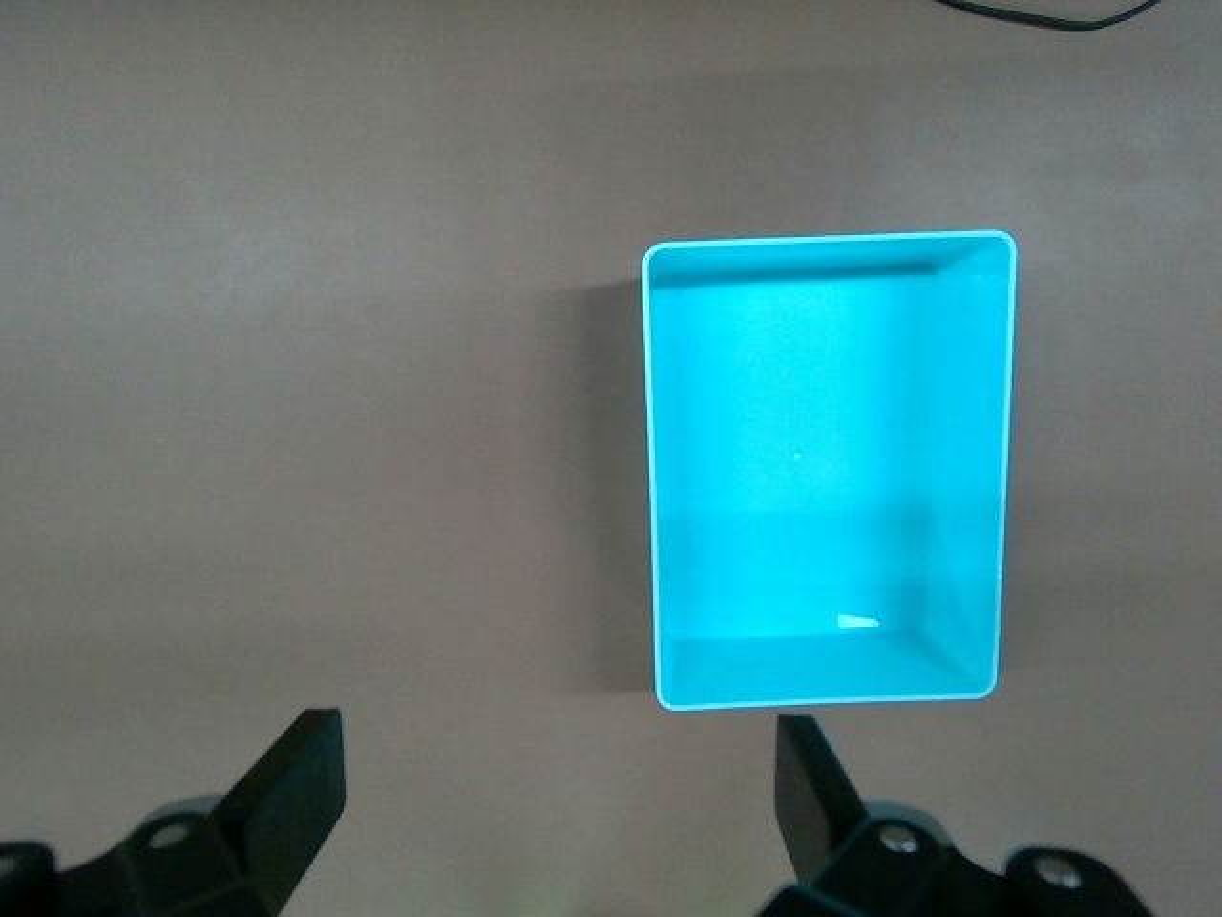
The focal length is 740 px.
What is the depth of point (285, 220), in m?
0.564
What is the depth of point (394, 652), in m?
0.611
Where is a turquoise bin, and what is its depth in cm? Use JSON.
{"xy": [829, 373], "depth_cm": 57.4}
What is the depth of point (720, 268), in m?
0.541
